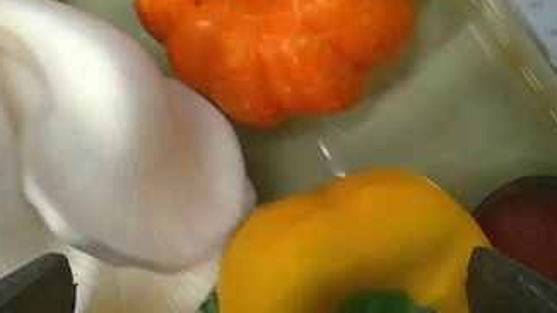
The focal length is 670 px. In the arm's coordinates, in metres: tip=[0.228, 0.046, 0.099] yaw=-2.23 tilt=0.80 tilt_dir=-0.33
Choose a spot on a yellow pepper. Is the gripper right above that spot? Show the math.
Yellow pepper: pixel (342, 279)
Spot straight below the gripper: (267, 268)
Error right in the picture ~ 0.016 m
Error up in the picture ~ -0.001 m
Picture right, in the arm's axes = (cos(yaw), sin(yaw)) = (cos(-2.23), sin(-2.23)) = (-0.612, -0.790)
Picture up, in the arm's axes = (-sin(yaw), cos(yaw)) = (0.790, -0.612)
Move = error right * picture right + error up * picture up = 0.016 * (-0.612, -0.790) + (-0.001) * (0.790, -0.612) = (-0.011, -0.012) m
Target = tip + move = (0.228, 0.046) + (-0.011, -0.012) = (0.217, 0.034) m
Length of the move = sqrt((-0.011)**2 + (-0.012)**2) = 0.016 m
Lined up (within 0.02 m)? 0.016 < 0.02, so yes
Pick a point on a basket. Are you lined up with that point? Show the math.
Basket: pixel (513, 86)
Spot straight below the gripper: (267, 268)
Error right in the picture ~ 0.050 m
Error up in the picture ~ 0.040 m
Picture right, in the arm's axes = (cos(yaw), sin(yaw)) = (cos(-2.23), sin(-2.23)) = (-0.612, -0.790)
Picture up, in the arm's axes = (-sin(yaw), cos(yaw)) = (0.790, -0.612)
Move = error right * picture right + error up * picture up = 0.050 * (-0.612, -0.790) + 0.040 * (0.790, -0.612) = (0.001, -0.064) m
Target = tip + move = (0.228, 0.046) + (0.001, -0.064) = (0.229, -0.018) m
Length of the move = sqrt(0.001**2 + (-0.064)**2) = 0.064 m
Lined up (within 0.02 m)? 0.064 >= 0.02, so no
